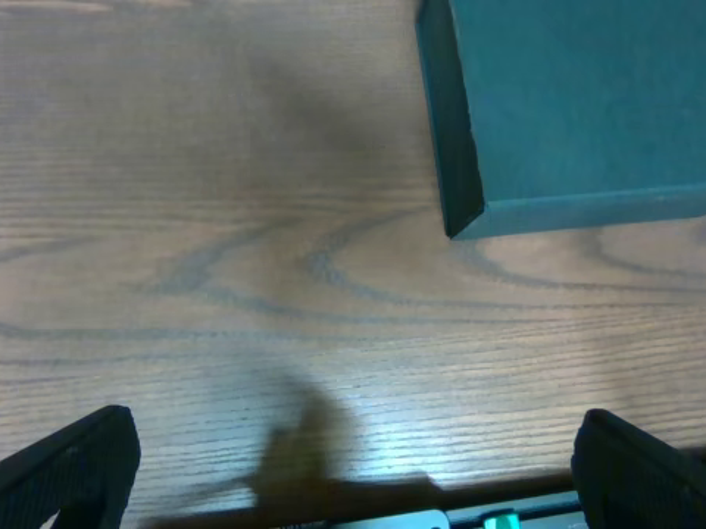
The estimated depth of the surface at [690, 221] from the camera is 36.9 centimeters.
The direct distance between the surface at [415, 321] and the surface at [147, 257] works out to 19.5 centimeters.
From the lens, the surface at [147, 257] is about 33.6 centimeters away.
